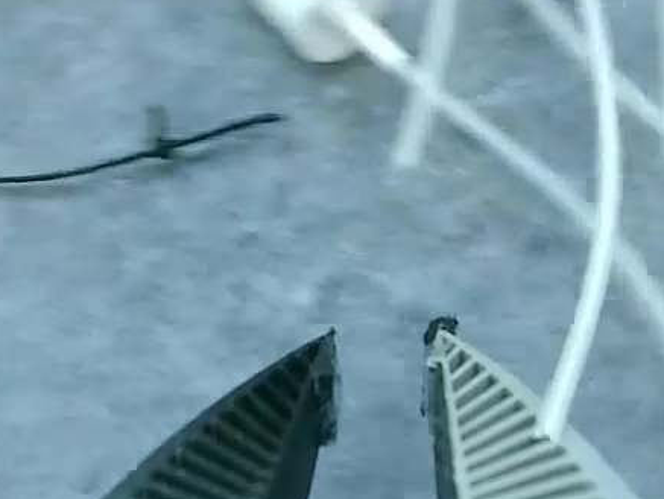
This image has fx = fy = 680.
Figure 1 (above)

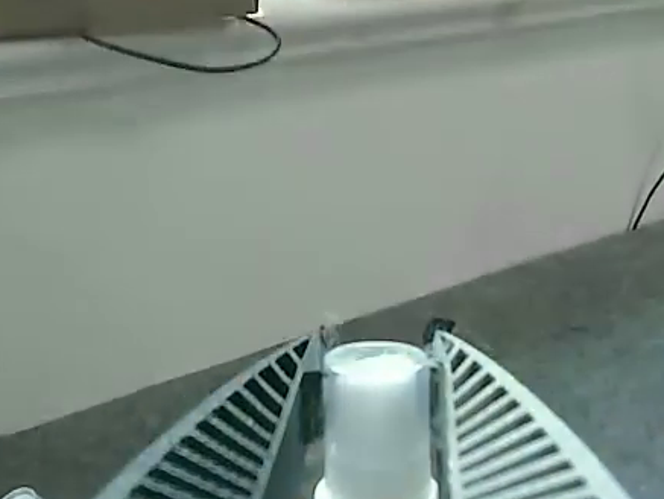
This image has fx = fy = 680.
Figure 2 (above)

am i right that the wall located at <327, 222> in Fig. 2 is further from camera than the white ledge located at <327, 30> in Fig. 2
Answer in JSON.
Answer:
{"estimate": true}
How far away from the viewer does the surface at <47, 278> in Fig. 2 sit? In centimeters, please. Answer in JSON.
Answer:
{"estimate_cm": 43.3}
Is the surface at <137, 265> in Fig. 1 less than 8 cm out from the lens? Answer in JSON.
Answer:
{"estimate": false}
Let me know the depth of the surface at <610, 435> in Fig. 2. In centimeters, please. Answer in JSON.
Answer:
{"estimate_cm": 46.2}
